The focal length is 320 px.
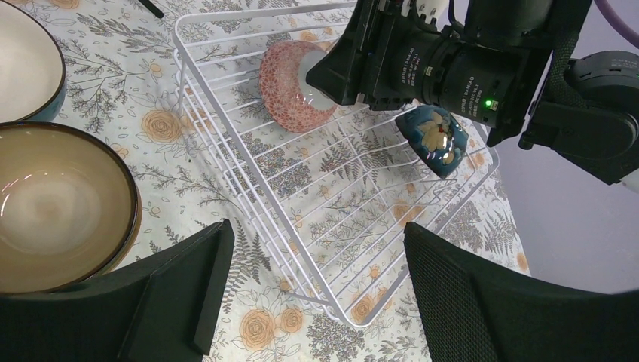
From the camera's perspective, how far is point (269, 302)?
35.3 cm

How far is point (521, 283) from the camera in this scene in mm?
75

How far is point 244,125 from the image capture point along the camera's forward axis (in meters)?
0.403

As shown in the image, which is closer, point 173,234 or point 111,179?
point 111,179

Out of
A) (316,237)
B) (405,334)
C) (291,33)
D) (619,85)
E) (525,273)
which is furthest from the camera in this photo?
(525,273)

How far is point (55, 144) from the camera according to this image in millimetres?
216

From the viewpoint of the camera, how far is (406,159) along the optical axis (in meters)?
0.570

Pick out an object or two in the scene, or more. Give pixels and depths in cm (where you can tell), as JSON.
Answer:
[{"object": "brown bowl", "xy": [53, 211], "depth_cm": 25.7}, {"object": "white wire dish rack", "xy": [301, 188]}, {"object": "pink bowl", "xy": [290, 87], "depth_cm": 36.8}]

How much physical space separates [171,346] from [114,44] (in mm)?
367

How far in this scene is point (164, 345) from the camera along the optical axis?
8.5cm

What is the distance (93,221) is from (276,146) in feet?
0.724

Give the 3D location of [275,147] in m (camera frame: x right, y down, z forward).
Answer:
(-0.059, -0.048, 0.417)

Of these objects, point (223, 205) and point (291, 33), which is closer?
point (223, 205)

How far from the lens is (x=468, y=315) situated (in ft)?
0.274

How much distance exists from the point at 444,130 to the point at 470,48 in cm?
21.7

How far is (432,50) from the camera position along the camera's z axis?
0.261 meters

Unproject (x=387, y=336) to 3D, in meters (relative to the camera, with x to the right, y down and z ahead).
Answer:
(0.088, 0.202, 0.428)

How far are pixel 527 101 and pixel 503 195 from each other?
0.574 meters
